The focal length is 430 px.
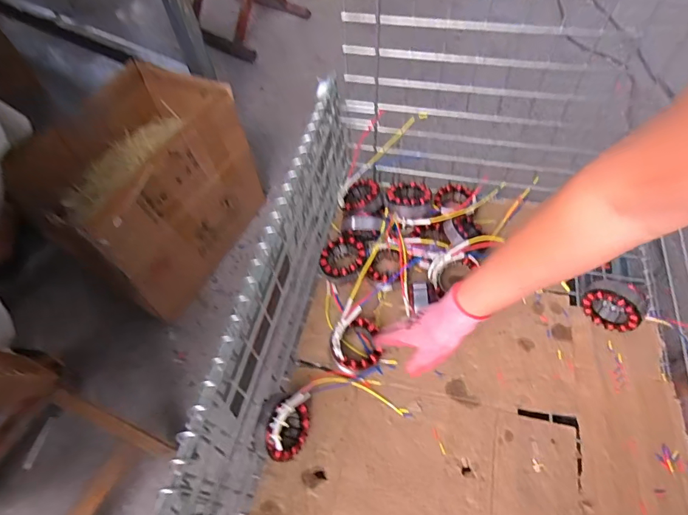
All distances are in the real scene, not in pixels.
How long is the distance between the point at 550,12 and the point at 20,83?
1.435 metres

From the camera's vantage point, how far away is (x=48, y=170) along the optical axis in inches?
30.98

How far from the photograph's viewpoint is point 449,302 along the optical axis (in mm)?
468

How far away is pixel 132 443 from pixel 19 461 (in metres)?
0.254

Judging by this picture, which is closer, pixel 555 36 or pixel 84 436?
pixel 555 36

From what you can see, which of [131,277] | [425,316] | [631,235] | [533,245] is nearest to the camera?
[631,235]

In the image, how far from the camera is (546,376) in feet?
2.221

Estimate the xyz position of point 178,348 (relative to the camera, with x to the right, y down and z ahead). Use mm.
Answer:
(-332, 184, 868)

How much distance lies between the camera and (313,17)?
58.73 inches

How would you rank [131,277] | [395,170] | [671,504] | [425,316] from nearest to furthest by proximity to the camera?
[425,316] < [671,504] < [131,277] < [395,170]

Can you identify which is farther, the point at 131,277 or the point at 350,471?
the point at 131,277

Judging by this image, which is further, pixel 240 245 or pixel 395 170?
pixel 240 245

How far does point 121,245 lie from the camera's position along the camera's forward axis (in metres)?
0.706

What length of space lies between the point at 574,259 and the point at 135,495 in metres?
0.779

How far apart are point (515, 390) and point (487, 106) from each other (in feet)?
1.483

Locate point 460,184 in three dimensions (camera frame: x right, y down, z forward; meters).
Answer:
(0.229, -0.142, 0.843)

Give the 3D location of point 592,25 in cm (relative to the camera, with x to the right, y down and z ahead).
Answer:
(32.7, -30.6, 56.7)

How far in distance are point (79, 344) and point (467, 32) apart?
0.966 metres

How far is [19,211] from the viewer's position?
0.783m

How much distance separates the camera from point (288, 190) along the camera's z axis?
584 millimetres

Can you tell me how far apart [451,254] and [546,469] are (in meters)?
0.335

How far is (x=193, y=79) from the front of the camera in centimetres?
83.7

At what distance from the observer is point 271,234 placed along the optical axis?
546mm
